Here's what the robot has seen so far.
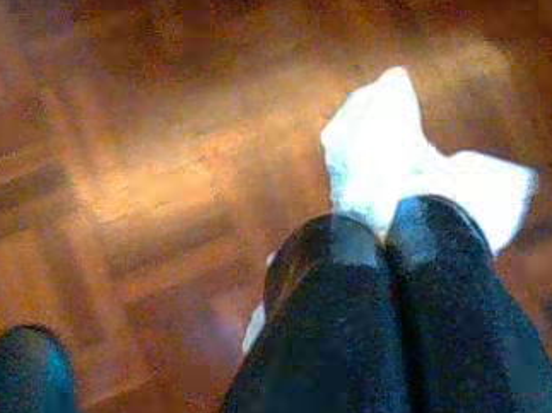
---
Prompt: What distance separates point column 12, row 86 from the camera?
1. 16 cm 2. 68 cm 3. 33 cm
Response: 2.

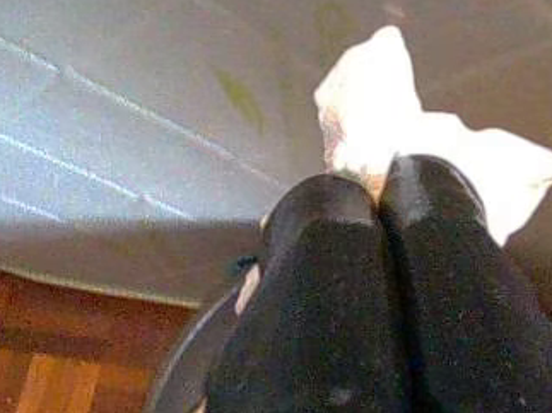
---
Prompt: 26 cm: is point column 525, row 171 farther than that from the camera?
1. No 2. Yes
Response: 1.

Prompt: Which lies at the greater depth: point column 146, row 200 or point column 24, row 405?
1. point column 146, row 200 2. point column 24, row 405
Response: 2.

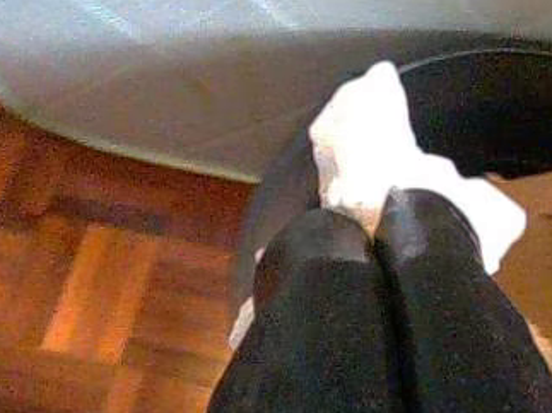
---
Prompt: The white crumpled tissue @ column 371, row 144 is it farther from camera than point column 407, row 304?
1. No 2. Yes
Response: 2.

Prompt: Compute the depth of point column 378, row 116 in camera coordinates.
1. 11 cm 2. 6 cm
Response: 1.

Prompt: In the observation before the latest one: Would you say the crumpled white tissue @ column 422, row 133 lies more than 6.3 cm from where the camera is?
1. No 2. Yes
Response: 2.

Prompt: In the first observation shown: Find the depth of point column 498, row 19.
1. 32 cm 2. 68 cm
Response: 2.

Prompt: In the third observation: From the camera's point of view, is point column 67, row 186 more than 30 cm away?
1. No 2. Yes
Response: 2.

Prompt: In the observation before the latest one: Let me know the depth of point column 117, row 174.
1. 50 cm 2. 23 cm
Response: 1.

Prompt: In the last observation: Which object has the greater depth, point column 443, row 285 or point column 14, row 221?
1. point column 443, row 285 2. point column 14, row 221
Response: 2.

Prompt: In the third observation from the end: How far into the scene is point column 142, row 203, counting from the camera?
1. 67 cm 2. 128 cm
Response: 1.

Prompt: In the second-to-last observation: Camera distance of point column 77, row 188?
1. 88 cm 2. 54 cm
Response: 2.

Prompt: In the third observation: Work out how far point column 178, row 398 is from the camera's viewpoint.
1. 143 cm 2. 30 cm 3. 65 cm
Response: 3.

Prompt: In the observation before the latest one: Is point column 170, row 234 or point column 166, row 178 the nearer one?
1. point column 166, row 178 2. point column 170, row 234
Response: 1.

